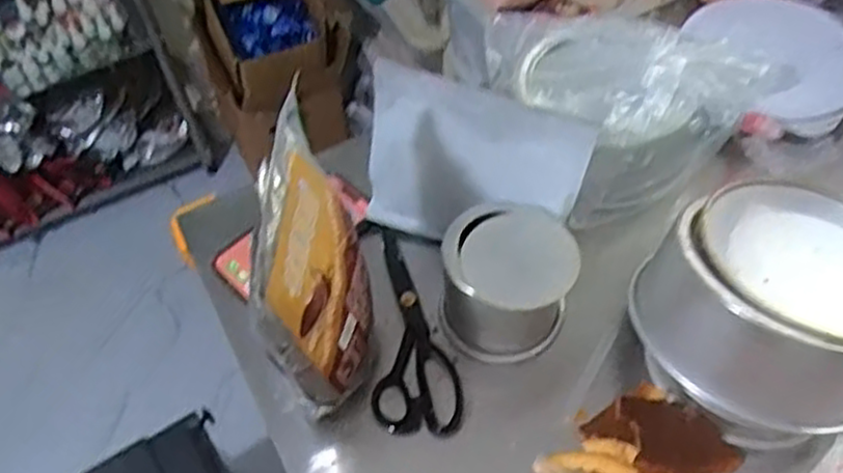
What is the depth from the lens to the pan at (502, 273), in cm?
68.9
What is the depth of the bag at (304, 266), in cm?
62.2
